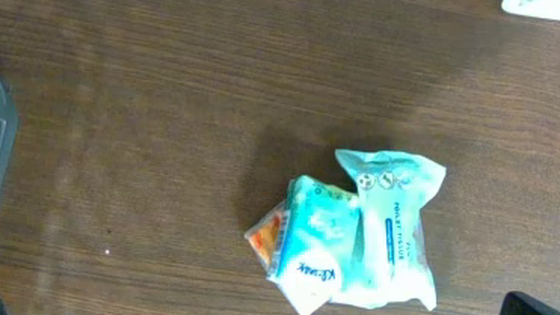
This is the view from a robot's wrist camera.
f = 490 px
| pixel (356, 21) depth (mm) | 405 |
| distance from camera to pixel (107, 311) (mm) | 376 |
| depth reading for pixel (76, 259) (mm) | 377 |
| pixel (548, 202) depth (mm) | 405 |
